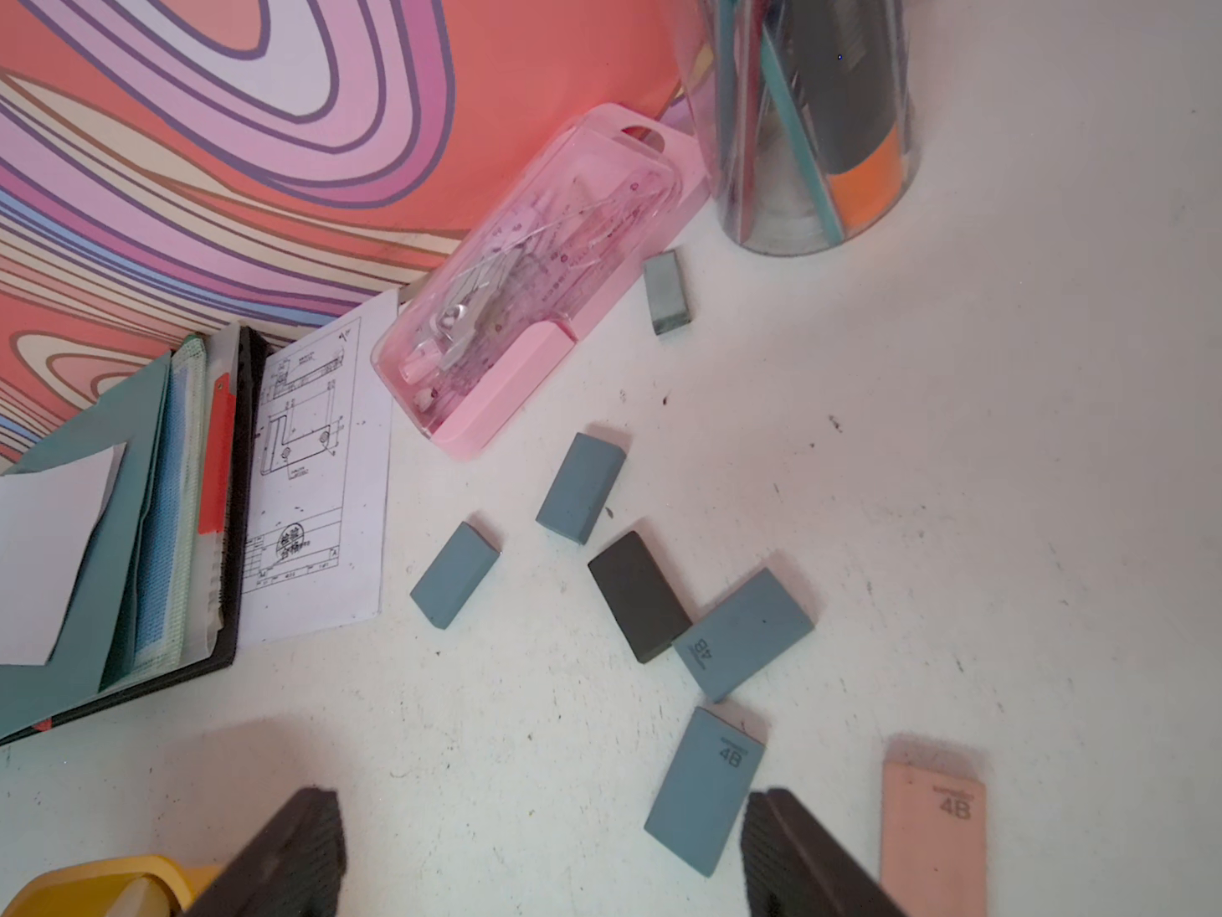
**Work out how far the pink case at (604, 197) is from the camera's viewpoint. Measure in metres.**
Estimated at 0.31 metres.

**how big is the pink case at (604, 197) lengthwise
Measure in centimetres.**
I make the pink case at (604, 197) about 21 centimetres.

